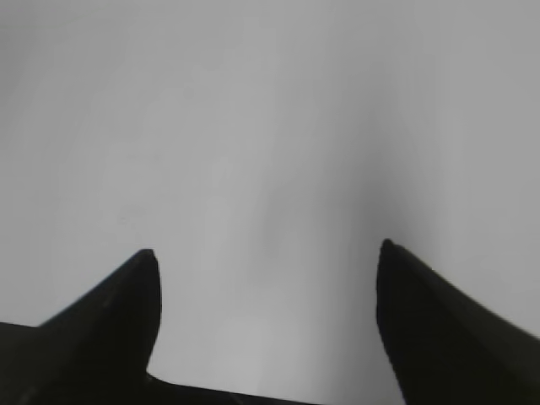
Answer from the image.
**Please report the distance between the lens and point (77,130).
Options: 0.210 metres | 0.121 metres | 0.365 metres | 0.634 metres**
0.365 metres

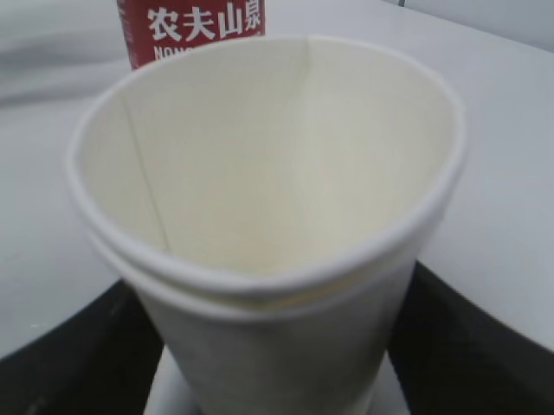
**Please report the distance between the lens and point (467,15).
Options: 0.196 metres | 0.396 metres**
0.396 metres

